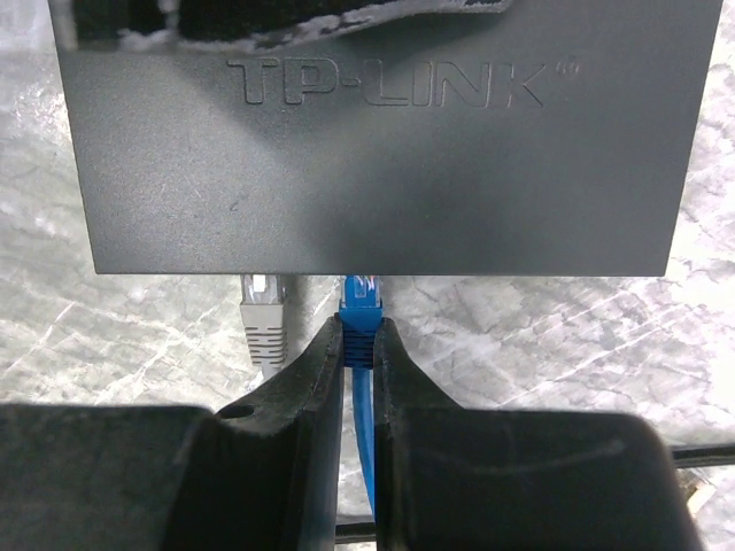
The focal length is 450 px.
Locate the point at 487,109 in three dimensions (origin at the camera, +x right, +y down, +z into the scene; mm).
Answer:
(28, -41, 112)

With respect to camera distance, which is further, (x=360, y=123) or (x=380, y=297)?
(x=380, y=297)

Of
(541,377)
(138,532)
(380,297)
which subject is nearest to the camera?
(138,532)

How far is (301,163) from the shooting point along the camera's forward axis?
11.4 cm

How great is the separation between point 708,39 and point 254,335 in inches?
5.74

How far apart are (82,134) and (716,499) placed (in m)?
0.26

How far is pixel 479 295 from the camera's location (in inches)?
6.04

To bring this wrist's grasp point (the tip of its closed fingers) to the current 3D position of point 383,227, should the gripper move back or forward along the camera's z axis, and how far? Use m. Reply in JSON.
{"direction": "back", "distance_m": 0.029}

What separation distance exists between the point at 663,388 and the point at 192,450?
0.18 m

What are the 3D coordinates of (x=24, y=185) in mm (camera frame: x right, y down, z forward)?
(-110, -27, 139)

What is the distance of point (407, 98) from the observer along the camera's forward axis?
110mm

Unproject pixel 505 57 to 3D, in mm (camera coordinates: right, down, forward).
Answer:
(31, -52, 108)

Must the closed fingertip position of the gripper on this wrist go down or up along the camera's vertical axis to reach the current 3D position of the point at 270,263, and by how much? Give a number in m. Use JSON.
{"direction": "up", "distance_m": 0.021}

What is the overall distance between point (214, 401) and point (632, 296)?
0.500ft

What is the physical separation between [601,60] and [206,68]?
0.313 ft

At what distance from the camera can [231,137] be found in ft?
0.37

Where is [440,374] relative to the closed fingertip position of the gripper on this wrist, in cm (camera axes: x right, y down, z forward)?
(2.8, 1.8, 1.3)

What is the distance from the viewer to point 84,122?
11.1cm

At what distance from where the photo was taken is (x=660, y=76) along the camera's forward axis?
10.9 centimetres

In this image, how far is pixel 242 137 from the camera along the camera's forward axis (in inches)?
4.41

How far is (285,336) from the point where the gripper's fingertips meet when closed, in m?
0.03

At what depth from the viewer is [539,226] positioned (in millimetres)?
119

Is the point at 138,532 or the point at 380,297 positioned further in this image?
the point at 380,297

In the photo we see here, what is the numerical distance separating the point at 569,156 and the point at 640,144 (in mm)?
18

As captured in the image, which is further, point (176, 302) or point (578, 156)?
point (176, 302)

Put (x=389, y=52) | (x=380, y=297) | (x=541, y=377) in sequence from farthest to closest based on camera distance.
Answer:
(x=541, y=377) → (x=380, y=297) → (x=389, y=52)

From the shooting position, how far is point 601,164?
0.378ft
